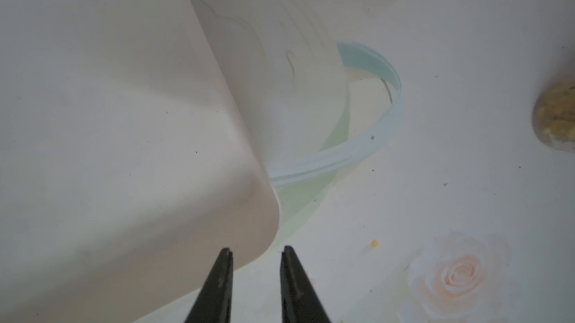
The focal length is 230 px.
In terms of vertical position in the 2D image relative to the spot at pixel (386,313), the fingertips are further up.
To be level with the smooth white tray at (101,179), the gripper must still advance 5.6 cm.
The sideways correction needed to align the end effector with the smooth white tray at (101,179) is 9.9 cm left.
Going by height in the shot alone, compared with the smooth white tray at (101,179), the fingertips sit lower.
